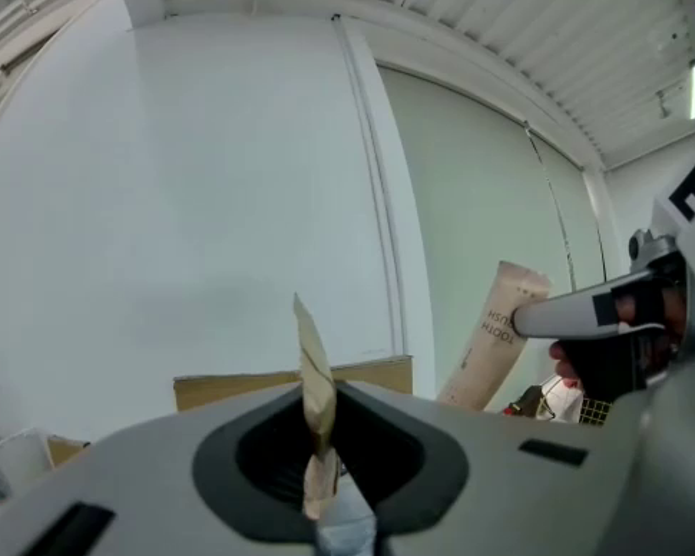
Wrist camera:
How far away from the viewer does pixel (x=214, y=188) sit? Answer: 502 mm
From the camera's point of view, is pixel (x=401, y=174) or pixel (x=497, y=313) farther away? Answer: Pixel (x=401, y=174)
Tell me the distance between the camera and pixel (x=267, y=234). Answer: 536 mm
How far from the camera would you say pixel (x=500, y=133) is? Answer: 1296 mm
Distance from pixel (x=446, y=278) to pixel (x=267, y=234)? Answer: 710 mm
closer to camera: pixel (x=446, y=278) or pixel (x=420, y=358)? Answer: Pixel (x=420, y=358)
